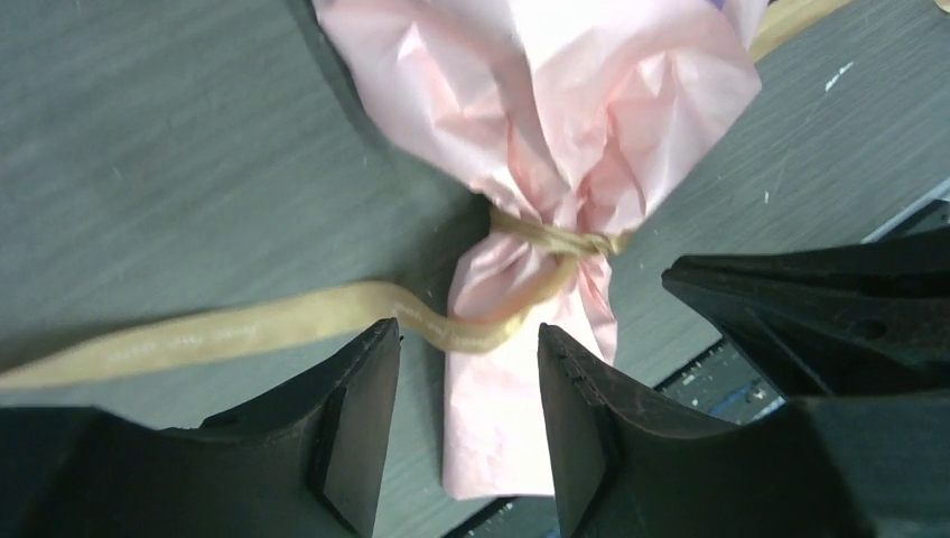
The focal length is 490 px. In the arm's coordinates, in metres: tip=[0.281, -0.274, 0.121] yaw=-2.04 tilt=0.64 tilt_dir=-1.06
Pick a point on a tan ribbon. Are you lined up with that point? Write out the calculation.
Tan ribbon: pixel (229, 333)
Going straight down, the gripper lands at: (385, 238)
Gap right in the picture ~ -0.077 m
Gap up in the picture ~ -0.038 m
Picture right, in the arm's axes = (cos(yaw), sin(yaw)) = (cos(-2.04), sin(-2.04)) = (-0.452, -0.892)
Picture up, in the arm's axes = (-sin(yaw), cos(yaw)) = (0.892, -0.452)
Move = gap right * picture right + gap up * picture up = -0.077 * (-0.452, -0.892) + (-0.038) * (0.892, -0.452) = (0.001, 0.086) m
Target = tip + move = (0.281, -0.274) + (0.001, 0.086) = (0.282, -0.188) m
Length of the move = sqrt(0.001**2 + 0.086**2) = 0.086 m
Lined up (within 0.02 m)? 0.086 >= 0.02, so no
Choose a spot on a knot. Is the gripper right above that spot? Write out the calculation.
Knot: pixel (559, 241)
Going straight down, the gripper lands at: (385, 238)
Gap right in the picture ~ 0.066 m
Gap up in the picture ~ 0.007 m
Picture right, in the arm's axes = (cos(yaw), sin(yaw)) = (cos(-2.04), sin(-2.04)) = (-0.452, -0.892)
Picture up, in the arm's axes = (-sin(yaw), cos(yaw)) = (0.892, -0.452)
Move = gap right * picture right + gap up * picture up = 0.066 * (-0.452, -0.892) + 0.007 * (0.892, -0.452) = (-0.024, -0.062) m
Target = tip + move = (0.281, -0.274) + (-0.024, -0.062) = (0.257, -0.336) m
Length of the move = sqrt((-0.024)**2 + (-0.062)**2) = 0.066 m
Lined up (within 0.02 m)? 0.066 >= 0.02, so no
